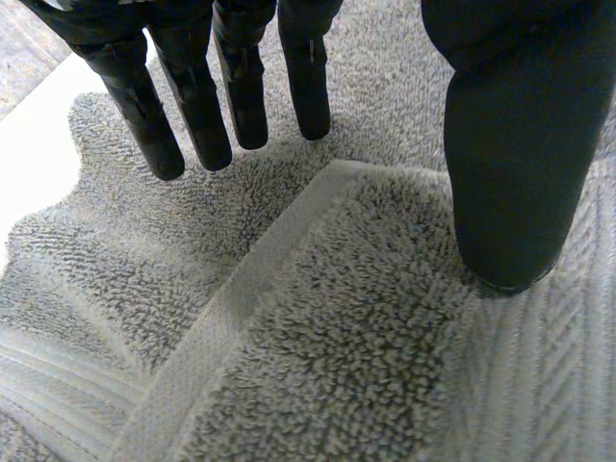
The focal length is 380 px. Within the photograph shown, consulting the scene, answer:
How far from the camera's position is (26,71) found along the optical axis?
53.7 centimetres

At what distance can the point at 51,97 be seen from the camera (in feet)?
1.60

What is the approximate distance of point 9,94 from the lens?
530mm

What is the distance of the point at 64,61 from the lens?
0.56 m

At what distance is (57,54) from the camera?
559 millimetres
